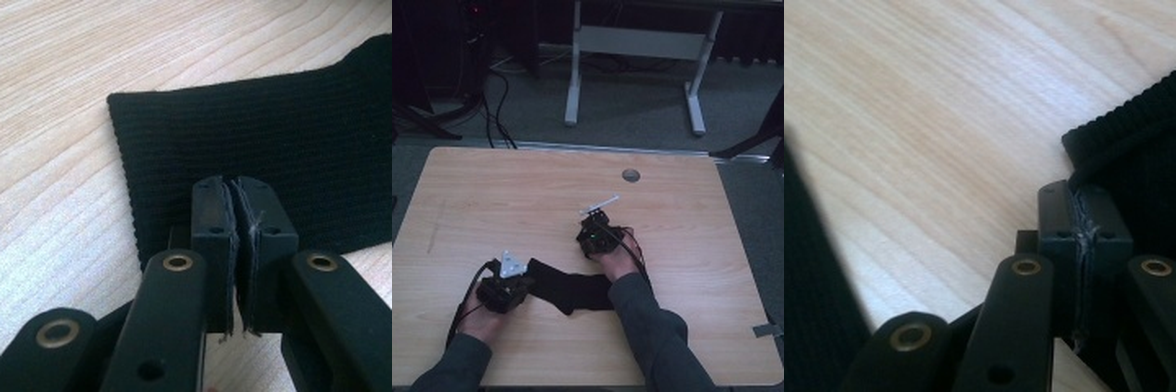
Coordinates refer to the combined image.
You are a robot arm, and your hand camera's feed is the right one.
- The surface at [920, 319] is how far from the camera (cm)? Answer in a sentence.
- Measured from the camera, the surface at [920, 319] is 6.4 cm away.
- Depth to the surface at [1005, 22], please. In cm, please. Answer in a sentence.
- From the viewpoint of this photo, the surface at [1005, 22] is 13.5 cm away.
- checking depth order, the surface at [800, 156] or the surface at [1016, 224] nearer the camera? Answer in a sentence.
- In this photo, of the surface at [800, 156] and the surface at [1016, 224], the one closer to the camera is the surface at [1016, 224].
